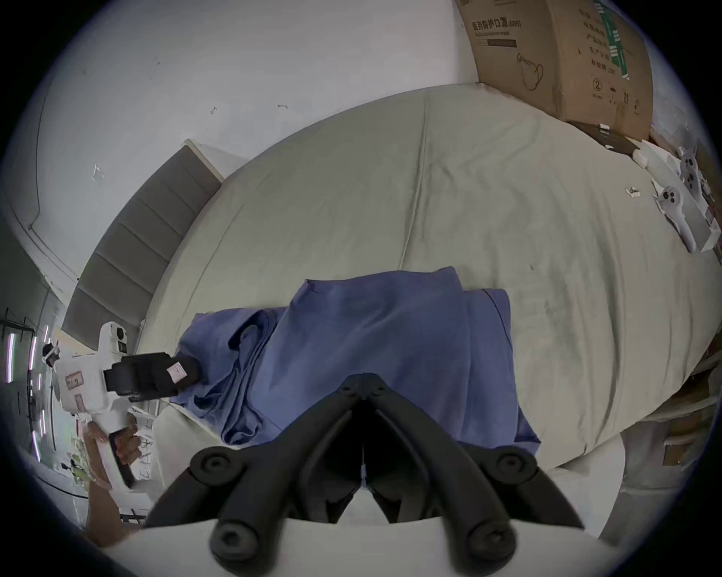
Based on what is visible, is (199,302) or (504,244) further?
(199,302)

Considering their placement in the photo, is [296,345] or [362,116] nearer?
[296,345]

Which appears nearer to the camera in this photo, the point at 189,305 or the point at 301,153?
the point at 189,305

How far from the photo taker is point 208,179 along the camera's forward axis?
3.056ft

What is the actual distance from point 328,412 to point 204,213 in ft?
3.516

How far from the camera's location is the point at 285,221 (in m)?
0.363

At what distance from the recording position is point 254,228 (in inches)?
16.05

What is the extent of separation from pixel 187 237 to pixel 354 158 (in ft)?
2.650

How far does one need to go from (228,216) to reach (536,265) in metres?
0.715

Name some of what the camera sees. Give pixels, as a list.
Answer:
- blue cloth (371, 343)

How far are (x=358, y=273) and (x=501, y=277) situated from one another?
0.148 meters

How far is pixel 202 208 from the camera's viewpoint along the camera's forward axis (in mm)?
870

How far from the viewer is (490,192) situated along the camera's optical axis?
0.224 meters

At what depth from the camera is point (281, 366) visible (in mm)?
190

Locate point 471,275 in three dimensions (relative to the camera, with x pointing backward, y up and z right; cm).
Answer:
(-18.4, 1.2, 10.4)

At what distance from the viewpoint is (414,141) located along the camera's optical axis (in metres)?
0.353

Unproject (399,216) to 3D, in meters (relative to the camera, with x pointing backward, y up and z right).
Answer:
(-0.258, 0.092, 0.049)

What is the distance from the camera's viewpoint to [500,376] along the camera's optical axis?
126mm
